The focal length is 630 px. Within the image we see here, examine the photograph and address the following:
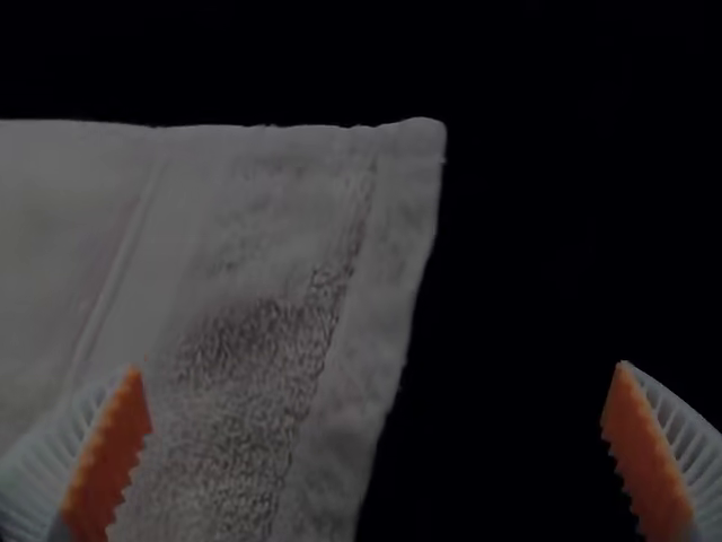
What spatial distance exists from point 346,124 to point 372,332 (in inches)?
2.60

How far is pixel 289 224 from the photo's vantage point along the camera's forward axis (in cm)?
16.6

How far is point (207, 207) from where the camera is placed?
0.575ft

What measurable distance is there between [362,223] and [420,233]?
15 millimetres

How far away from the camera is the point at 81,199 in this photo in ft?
0.616

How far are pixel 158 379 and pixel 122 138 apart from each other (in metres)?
0.093

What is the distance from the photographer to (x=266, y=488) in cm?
13.8

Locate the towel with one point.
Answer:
(261, 306)

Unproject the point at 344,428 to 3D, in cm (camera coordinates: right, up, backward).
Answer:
(-0.6, -3.3, -14.1)

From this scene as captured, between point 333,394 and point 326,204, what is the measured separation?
0.052m

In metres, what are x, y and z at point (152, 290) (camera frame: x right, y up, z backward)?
(-0.061, -0.002, -0.166)

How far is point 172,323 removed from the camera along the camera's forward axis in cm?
16.0

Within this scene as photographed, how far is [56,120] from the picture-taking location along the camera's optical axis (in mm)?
213

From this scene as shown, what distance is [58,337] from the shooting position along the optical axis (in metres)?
0.166

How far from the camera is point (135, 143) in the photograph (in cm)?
19.3
